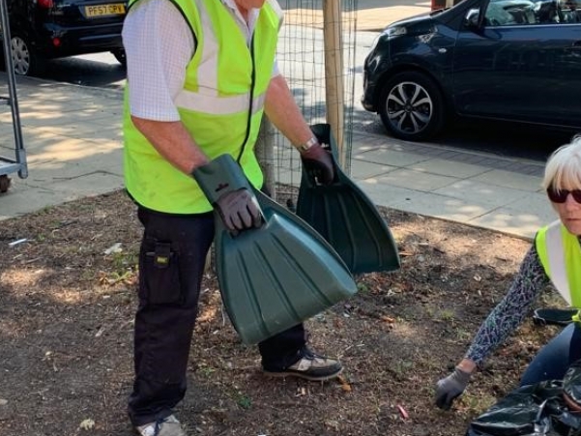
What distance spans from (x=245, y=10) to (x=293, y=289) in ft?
2.80

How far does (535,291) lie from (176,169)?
49.7 inches

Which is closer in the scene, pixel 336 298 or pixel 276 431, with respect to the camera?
pixel 336 298

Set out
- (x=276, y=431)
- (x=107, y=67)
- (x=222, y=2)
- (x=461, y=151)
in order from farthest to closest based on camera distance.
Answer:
1. (x=107, y=67)
2. (x=461, y=151)
3. (x=276, y=431)
4. (x=222, y=2)

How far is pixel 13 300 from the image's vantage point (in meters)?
3.73

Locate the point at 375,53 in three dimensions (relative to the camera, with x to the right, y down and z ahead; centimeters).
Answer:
(79, -154, 725)

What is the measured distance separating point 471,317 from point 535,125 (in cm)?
334

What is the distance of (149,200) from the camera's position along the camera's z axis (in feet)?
7.86

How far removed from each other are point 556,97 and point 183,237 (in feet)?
15.3

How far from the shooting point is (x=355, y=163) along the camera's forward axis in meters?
6.27

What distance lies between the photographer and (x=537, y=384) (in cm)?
259

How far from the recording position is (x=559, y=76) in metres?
6.15

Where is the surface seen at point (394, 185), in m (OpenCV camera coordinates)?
(0.76, -0.24, 5.64)

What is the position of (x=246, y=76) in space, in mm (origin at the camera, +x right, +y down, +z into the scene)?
(-133, -433, 2389)

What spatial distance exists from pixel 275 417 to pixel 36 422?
0.85 meters

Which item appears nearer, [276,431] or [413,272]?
[276,431]

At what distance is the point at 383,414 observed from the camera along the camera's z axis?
284 cm

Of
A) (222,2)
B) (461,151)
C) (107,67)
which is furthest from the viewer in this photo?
(107,67)

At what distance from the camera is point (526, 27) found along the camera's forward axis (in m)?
6.37

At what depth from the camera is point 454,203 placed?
521 cm

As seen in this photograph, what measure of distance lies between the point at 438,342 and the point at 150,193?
155cm

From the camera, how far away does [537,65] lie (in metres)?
6.24
